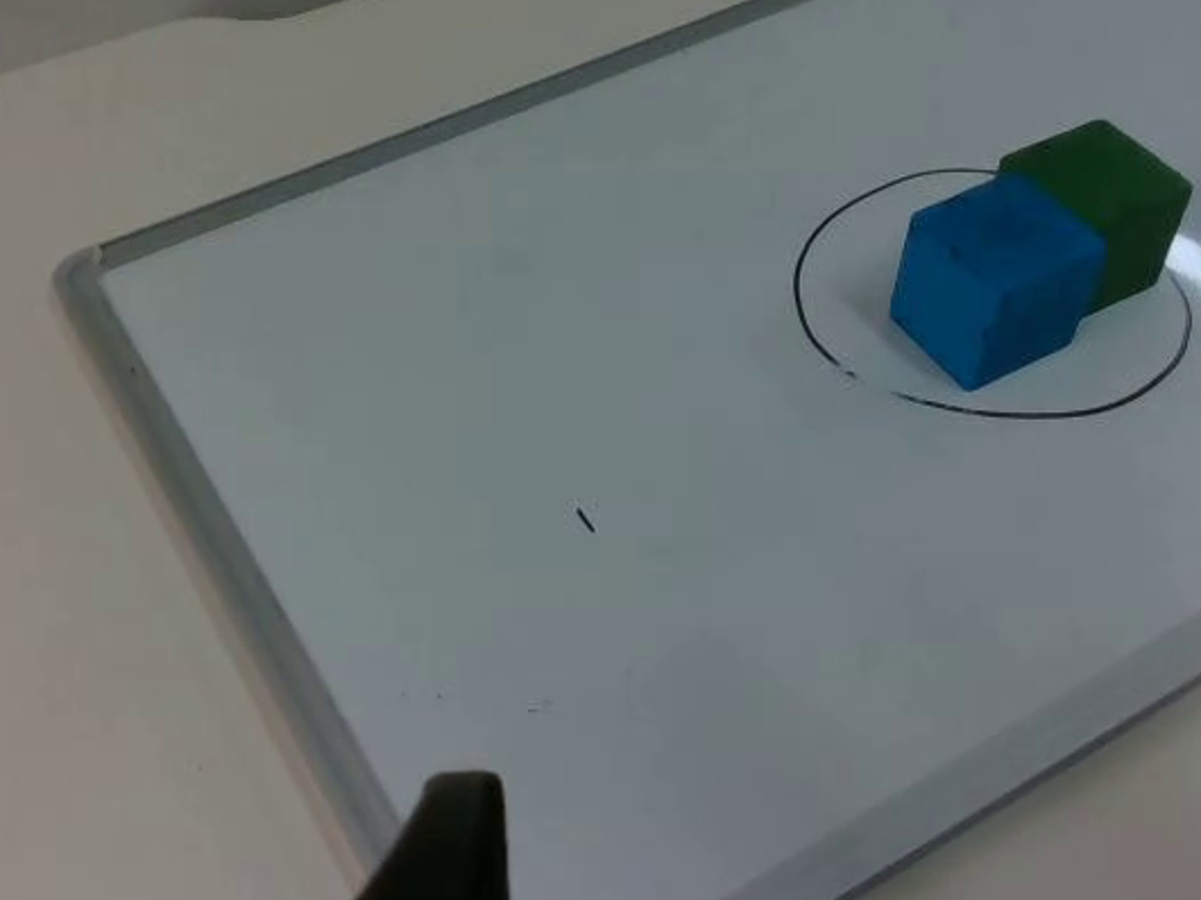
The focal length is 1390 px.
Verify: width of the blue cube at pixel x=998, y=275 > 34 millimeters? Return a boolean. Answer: true
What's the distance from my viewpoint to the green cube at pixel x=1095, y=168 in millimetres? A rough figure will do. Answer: roughly 515 millimeters
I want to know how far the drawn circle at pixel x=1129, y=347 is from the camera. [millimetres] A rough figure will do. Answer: roughly 526 millimeters
